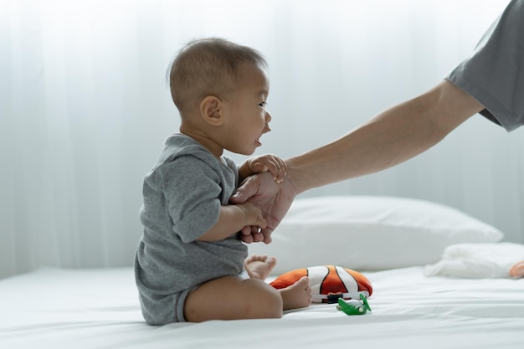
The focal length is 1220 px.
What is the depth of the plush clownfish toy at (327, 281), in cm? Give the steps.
Edge pixels: (269, 284), (371, 284)
Physical size ≈ 16.2 cm
Apparent size = 371 - 269 = 102 px
Depth = focal length * physical size / apparent size = 1220 * 16.2 / 102 = 193.8 cm
